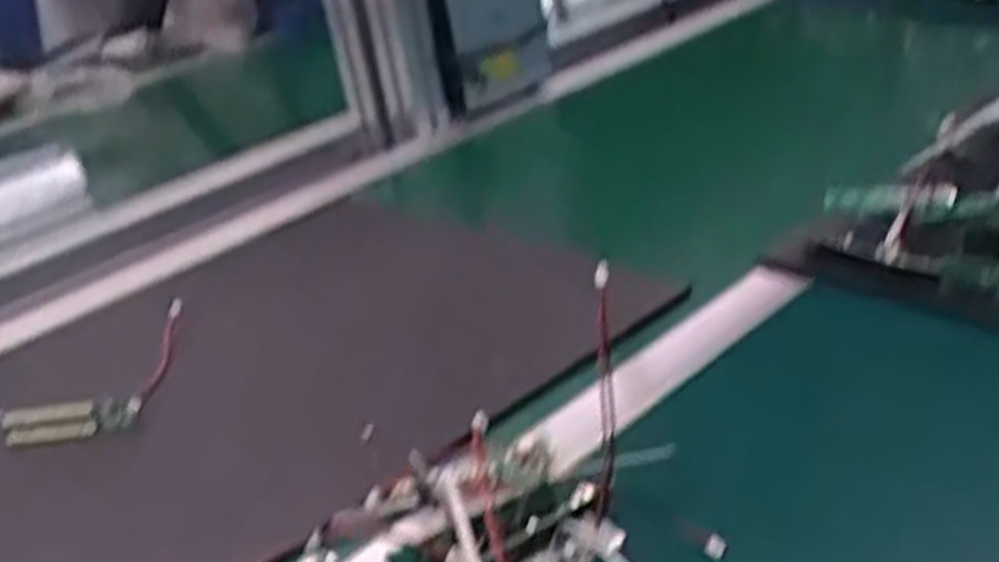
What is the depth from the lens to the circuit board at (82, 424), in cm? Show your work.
Edge pixels: (5, 438), (142, 408)
True size parallel to the image plane ≈ 8.1 cm
Size in pixels = √((142 - 5)² + (438 - 408)²) = 140 px
Focal length ≈ 1160 px
Distance = focal length · true size / size in pixels = 1160 · 8.1 / 140 = 67.1 cm
